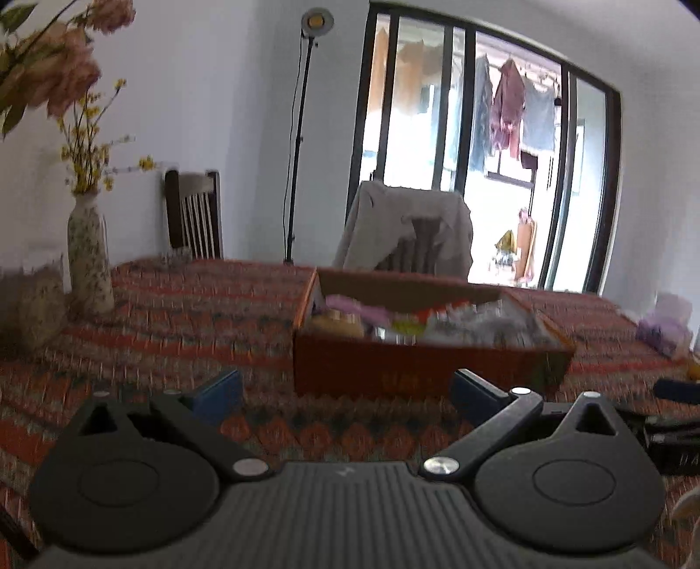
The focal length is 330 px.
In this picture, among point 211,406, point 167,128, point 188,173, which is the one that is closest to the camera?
point 211,406

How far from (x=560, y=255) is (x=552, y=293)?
1.95m

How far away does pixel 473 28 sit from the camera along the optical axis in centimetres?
168.3

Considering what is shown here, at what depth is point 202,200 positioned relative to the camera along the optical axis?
104.7cm

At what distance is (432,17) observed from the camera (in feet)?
5.45

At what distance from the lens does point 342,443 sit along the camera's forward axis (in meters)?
0.26

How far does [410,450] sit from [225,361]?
230 millimetres

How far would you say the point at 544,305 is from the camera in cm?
69.4

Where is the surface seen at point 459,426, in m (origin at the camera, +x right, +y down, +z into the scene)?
(0.112, 0.133, 0.293)

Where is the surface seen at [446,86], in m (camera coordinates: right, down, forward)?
(0.692, -1.442, 1.891)

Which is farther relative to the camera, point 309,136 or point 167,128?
point 309,136

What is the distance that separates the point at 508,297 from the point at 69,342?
67.8 cm

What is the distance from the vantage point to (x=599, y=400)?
76 millimetres

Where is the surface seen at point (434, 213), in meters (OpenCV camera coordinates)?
(0.359, -0.323, 1.289)

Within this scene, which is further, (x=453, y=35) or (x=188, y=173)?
(x=453, y=35)

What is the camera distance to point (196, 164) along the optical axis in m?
1.00

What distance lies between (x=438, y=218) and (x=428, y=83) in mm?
1557

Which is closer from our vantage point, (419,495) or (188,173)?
(419,495)

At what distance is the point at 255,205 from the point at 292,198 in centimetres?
30.4

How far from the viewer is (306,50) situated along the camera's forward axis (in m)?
1.51

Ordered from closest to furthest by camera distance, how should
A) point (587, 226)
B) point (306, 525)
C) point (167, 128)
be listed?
1. point (306, 525)
2. point (167, 128)
3. point (587, 226)

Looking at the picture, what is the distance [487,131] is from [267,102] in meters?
1.85

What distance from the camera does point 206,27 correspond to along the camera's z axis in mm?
762
